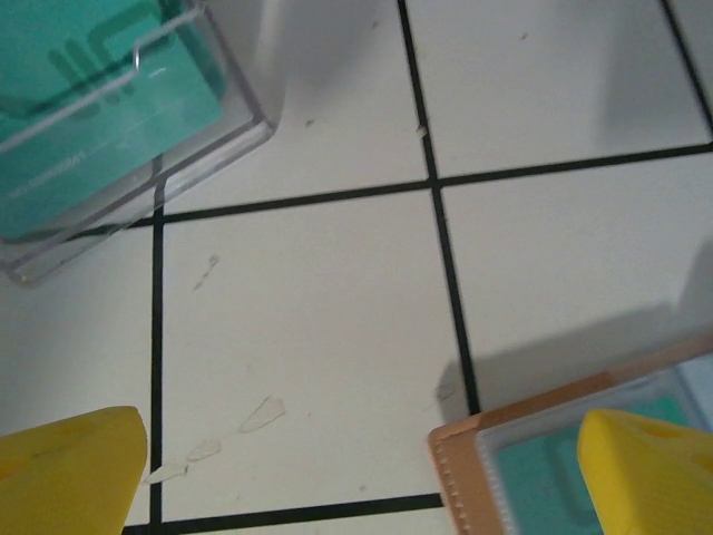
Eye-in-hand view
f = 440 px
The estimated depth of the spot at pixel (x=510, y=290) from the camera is 0.14 m.
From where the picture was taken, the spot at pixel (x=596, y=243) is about 0.14 m away.
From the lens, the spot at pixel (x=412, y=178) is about 0.16 m away.
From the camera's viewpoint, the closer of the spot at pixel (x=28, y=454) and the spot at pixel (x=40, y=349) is the spot at pixel (x=28, y=454).
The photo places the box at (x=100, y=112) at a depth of 0.14 m.
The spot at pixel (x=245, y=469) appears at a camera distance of 0.13 m.
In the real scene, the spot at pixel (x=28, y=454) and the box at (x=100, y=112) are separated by 0.11 m, point to point.
